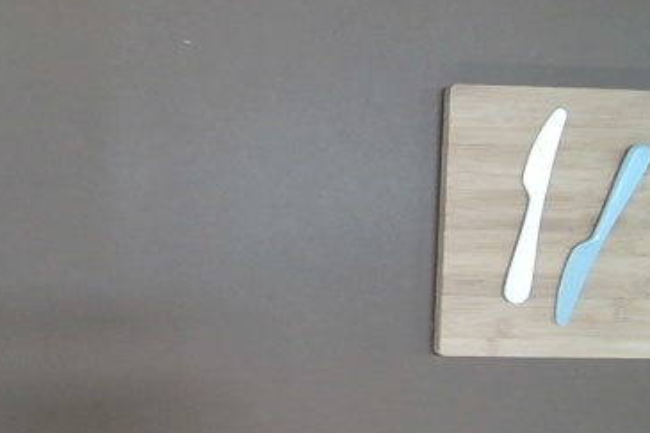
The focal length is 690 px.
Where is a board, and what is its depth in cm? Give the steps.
Position in the image: (647, 305)
Edges: (613, 357), (622, 89)
Apparent size = √((622 − 613)² + (357 − 89)²) = 268 px
Physical size ≈ 23.7 cm
Depth = focal length × physical size / apparent size = 690 × 23.7 / 268 = 61.0 cm
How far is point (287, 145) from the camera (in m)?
0.61
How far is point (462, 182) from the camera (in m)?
0.60
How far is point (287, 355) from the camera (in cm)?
62.0
